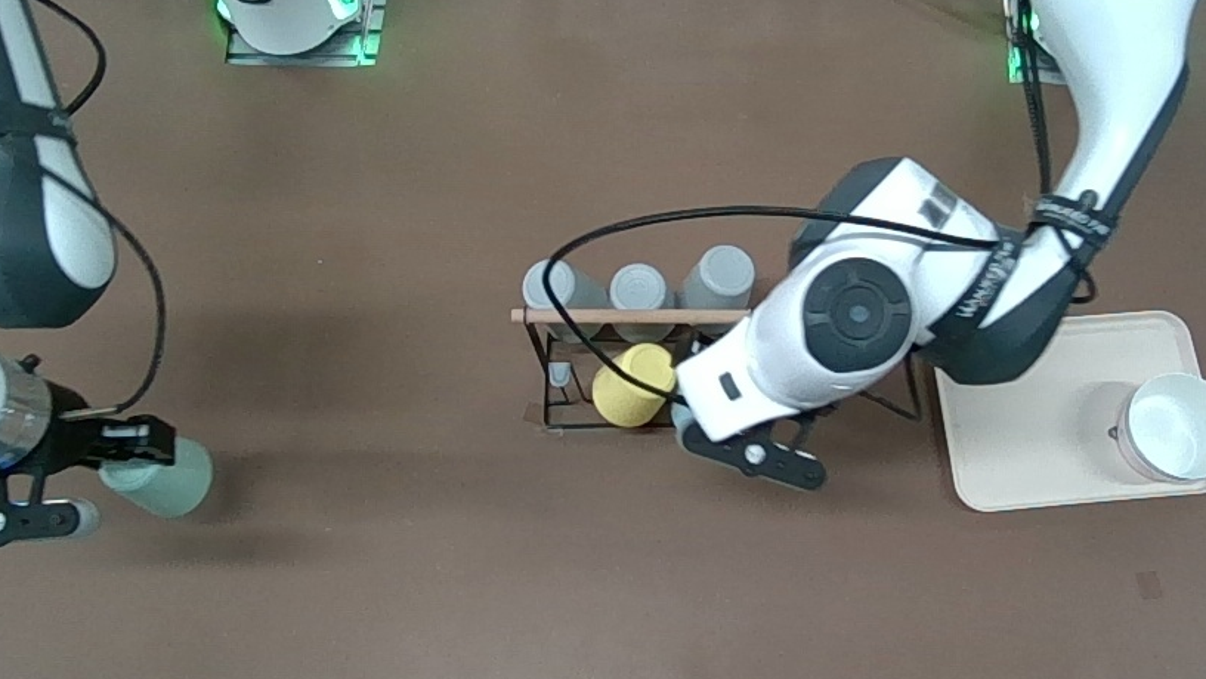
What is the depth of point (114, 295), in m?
1.162
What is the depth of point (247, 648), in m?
1.027
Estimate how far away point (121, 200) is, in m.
1.206
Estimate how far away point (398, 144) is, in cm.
123.3
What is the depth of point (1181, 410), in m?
1.084
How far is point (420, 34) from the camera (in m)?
1.281
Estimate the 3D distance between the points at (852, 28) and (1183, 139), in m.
0.446
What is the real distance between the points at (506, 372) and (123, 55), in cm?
69.7
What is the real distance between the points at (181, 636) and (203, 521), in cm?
12.5
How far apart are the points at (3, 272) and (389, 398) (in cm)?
54.2
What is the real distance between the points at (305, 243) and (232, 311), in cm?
11.8
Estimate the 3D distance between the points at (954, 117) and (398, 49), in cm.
73.3
